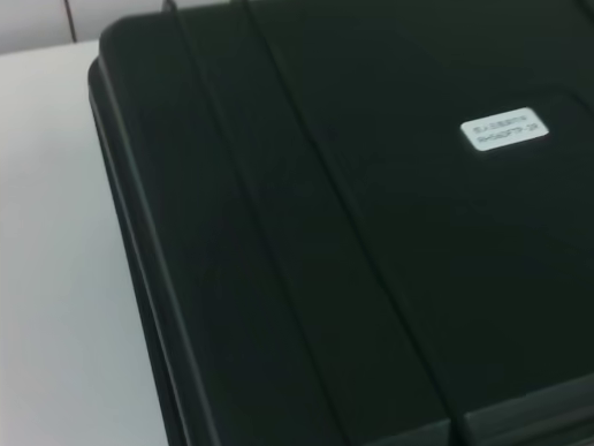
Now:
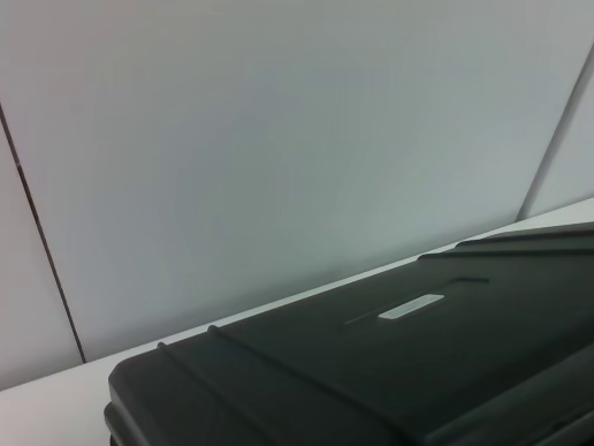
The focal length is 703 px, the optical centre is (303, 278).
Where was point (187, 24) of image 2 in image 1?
out of view
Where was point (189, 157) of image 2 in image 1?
out of view
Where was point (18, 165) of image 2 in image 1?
out of view
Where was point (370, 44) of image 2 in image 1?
out of view
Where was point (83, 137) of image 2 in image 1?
out of view
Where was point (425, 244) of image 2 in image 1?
out of view
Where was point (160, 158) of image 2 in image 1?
out of view
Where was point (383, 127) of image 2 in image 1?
out of view
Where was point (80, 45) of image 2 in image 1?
out of view
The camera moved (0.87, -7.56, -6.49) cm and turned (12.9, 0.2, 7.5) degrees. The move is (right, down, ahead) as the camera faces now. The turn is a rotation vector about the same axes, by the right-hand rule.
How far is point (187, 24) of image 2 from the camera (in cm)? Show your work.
In image 1: out of view, so can't triangulate
Depth by eye ~ 33.0 cm
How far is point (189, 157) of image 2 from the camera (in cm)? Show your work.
In image 1: out of view, so can't triangulate
Depth by eye ~ 38.6 cm
